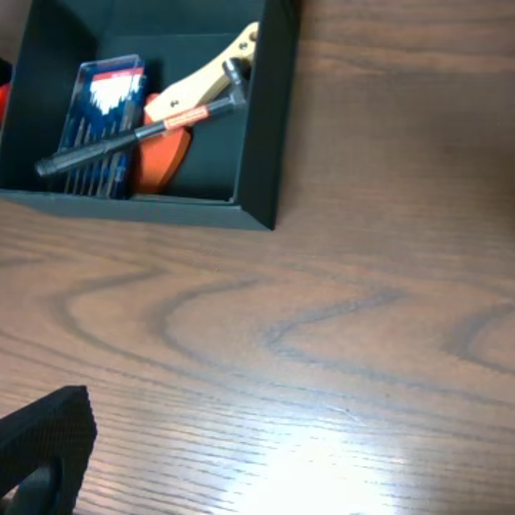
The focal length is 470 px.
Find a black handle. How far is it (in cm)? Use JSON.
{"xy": [67, 159], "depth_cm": 37.5}
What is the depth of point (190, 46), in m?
0.41
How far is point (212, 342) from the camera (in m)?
0.36
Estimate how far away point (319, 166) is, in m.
0.38
